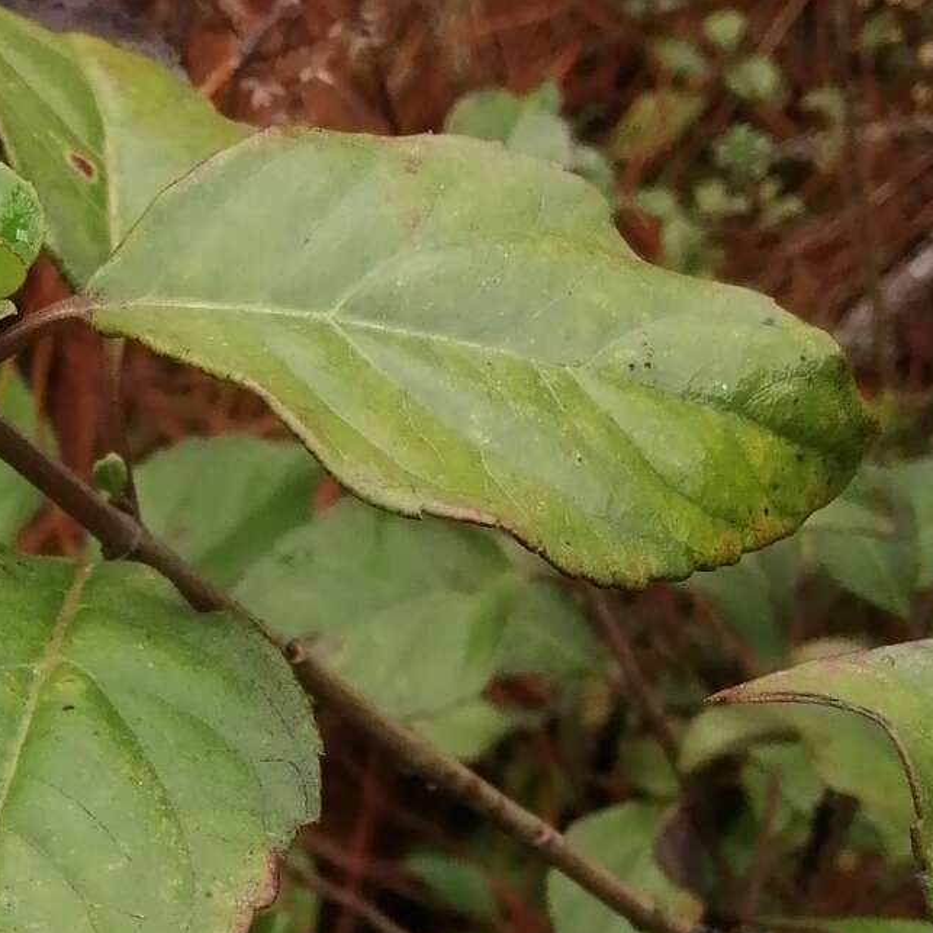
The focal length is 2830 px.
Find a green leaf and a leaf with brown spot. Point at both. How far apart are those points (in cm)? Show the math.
Green leaf: pixel (489, 348), depth ≈ 23.3 cm
Leaf with brown spot: pixel (13, 853), depth ≈ 22.7 cm
Gap in the image plane ≈ 5.7 cm
Depth gap = 23.3 − 22.7 = 0.6 cm
Distance = √(gap in the image plane² + depth gap²) = √(5.7² + 0.6²) = 5.7 cm
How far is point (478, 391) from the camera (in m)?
0.230
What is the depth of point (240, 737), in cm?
23.7
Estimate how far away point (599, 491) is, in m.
0.227
